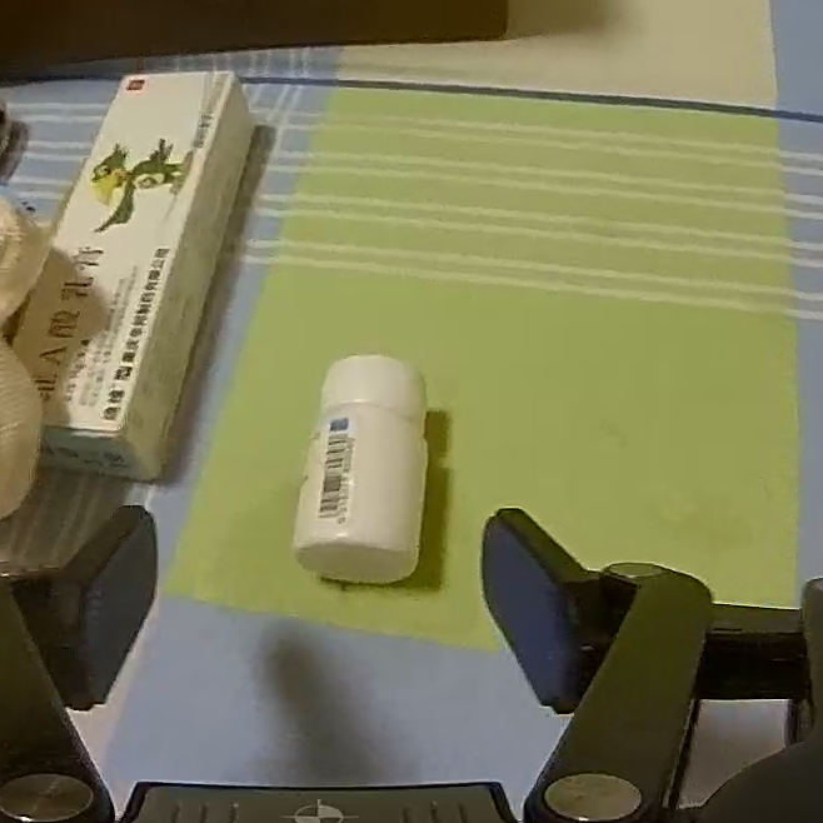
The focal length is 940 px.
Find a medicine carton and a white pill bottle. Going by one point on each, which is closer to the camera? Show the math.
Medicine carton: at (151, 265), depth ≈ 24.3 cm
White pill bottle: at (362, 472), depth ≈ 19.9 cm
Comparison: 19.9 < 24.3
Closer: white pill bottle
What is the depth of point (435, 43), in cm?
30.9
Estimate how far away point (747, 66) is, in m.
0.281
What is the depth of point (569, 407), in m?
0.228
